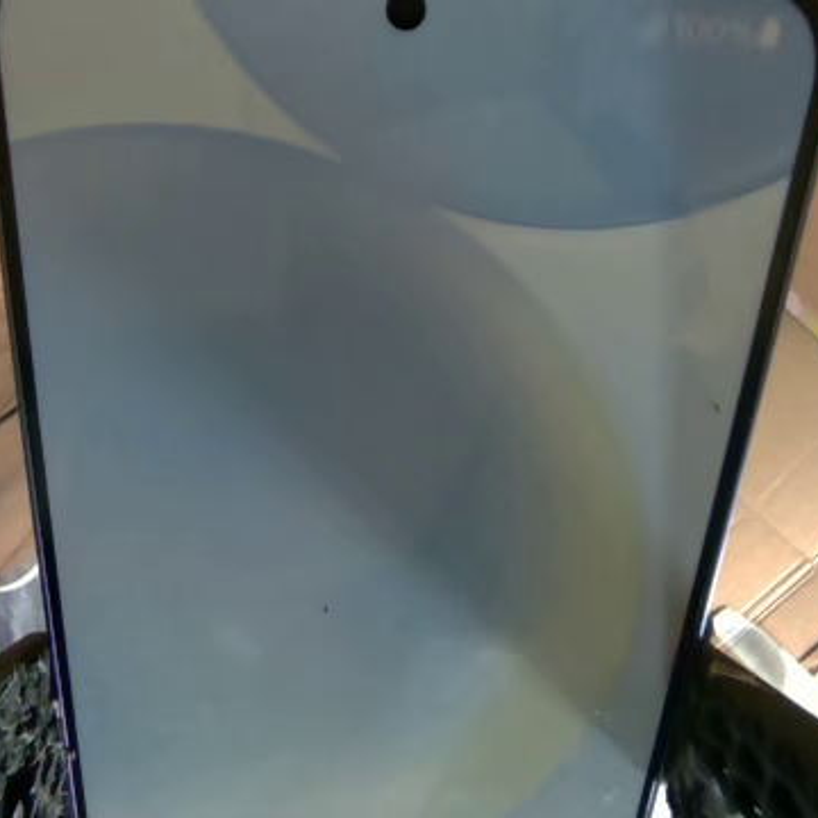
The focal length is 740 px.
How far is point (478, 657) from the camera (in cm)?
8.5
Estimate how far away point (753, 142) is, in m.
0.064
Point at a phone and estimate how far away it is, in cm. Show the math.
Location: (401, 226)
Opposite edges: (23, 409), (755, 409)
Size in pixels = 755 - 23 = 732 px
True size ~ 7.5 cm
Depth = focal length * true size / size in pixels = 740 * 7.5 / 732 = 7.6 cm
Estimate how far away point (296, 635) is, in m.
0.085
